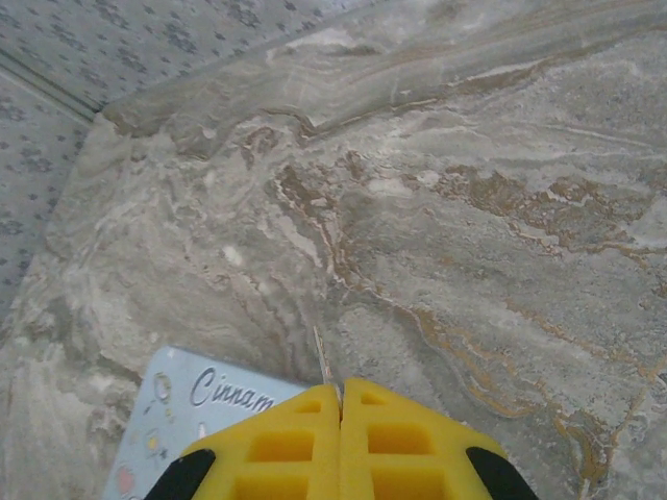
Q: the camera and point (198, 140) more than 30 centimetres apart?
Options: Yes | No
A: Yes
Q: how far away is point (287, 369) from the camera in this shot
Options: 55 centimetres | 30 centimetres
A: 30 centimetres
Q: From where the camera sits, does point (443, 115) lie nearer than point (511, 391)?
Options: No | Yes
A: No
Q: Given 10 centimetres, is point (163, 460) nearer the camera than that?
Options: Yes | No
A: No
Q: Please compare point (353, 419) and point (530, 213) and say which is nearer to the camera.
Options: point (353, 419) | point (530, 213)
A: point (353, 419)
Q: Distance between point (353, 419) and point (511, 391) please
Options: 36 centimetres | 17 centimetres
A: 17 centimetres
Q: How far apart, point to point, are point (530, 213) and point (443, 115)?
Options: 6 centimetres | 3 centimetres | 11 centimetres | 19 centimetres
A: 11 centimetres
